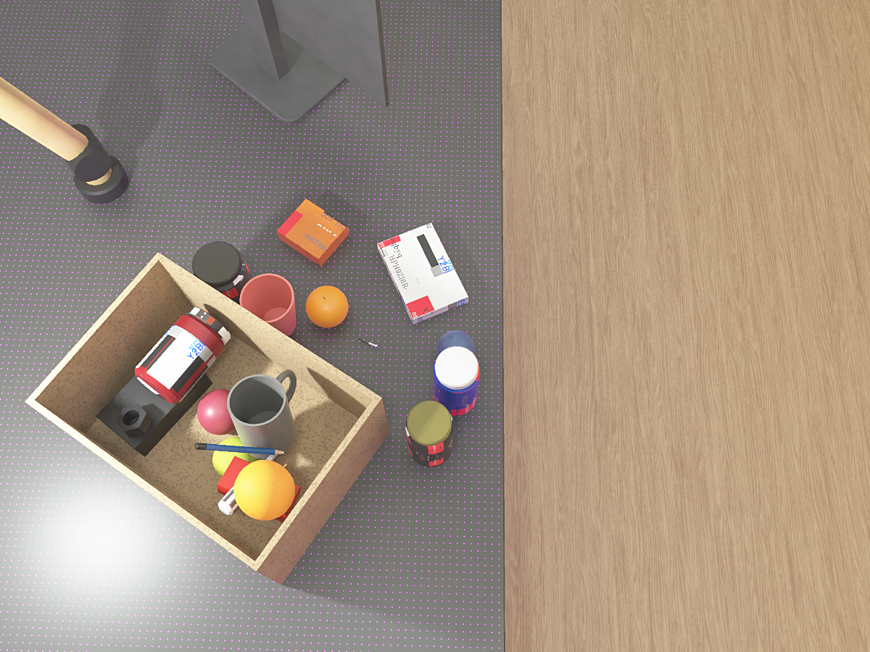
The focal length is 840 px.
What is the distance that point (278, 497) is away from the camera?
103.2cm

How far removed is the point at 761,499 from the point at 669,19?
53.72 inches

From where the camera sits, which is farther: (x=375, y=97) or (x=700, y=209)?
(x=700, y=209)

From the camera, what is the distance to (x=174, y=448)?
1.23 m

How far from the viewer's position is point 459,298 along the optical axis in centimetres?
130.0

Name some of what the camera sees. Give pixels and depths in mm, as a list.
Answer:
- jar (456,379): 1128 mm
- mug (260,408): 1184 mm

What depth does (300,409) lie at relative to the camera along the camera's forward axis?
1252 mm

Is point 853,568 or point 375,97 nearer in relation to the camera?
point 375,97

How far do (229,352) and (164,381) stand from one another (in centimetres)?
15.5

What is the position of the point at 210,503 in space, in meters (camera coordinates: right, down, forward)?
(-0.320, 0.253, 1.200)

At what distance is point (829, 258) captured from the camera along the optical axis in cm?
210.5

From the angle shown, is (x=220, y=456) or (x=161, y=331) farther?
(x=161, y=331)

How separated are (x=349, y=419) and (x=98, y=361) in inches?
14.22

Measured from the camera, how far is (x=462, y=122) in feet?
4.76

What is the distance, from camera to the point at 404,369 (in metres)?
1.28

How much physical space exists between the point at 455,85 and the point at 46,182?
715 millimetres

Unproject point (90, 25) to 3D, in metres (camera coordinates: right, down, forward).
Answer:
(-0.629, -0.549, 1.536)

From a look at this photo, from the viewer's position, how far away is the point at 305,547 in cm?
116.5
